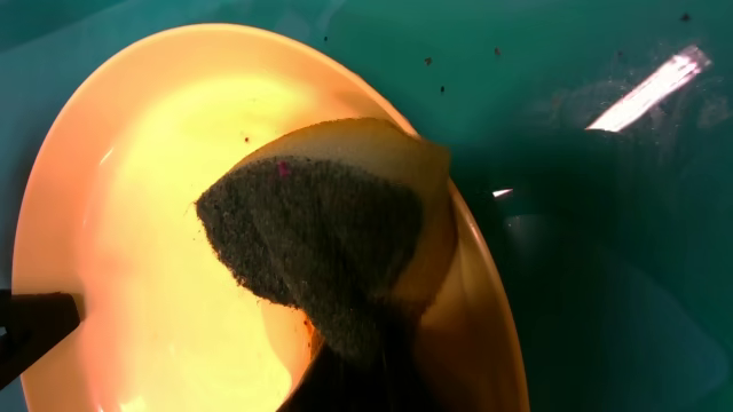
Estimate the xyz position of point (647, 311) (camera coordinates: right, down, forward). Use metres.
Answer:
(0.061, 0.023, 0.078)

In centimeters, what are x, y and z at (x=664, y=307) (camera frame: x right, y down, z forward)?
(6.3, 2.2, 7.7)

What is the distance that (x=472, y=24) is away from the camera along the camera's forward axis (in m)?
0.091

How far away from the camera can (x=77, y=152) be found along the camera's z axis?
0.134 meters

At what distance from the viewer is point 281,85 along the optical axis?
103 mm

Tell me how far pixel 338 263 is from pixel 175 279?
86 mm

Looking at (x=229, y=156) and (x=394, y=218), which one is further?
(x=229, y=156)

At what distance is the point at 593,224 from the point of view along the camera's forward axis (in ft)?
0.268

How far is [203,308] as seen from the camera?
12.6cm

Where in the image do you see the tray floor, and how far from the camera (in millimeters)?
(596, 172), 81 millimeters

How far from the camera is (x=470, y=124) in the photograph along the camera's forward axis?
0.301 ft

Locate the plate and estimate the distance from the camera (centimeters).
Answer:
[136,218], 14.0 centimeters

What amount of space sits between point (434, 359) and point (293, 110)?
0.248 feet

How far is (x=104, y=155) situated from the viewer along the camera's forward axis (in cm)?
14.0

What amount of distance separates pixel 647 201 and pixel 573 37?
3.9 cm

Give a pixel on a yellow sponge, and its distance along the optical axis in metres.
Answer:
[332, 247], 0.074 metres

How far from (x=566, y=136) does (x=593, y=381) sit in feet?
0.183

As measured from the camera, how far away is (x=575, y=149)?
83 mm

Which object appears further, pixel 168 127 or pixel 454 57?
pixel 168 127

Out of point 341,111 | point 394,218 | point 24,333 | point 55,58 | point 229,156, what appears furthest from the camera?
point 55,58
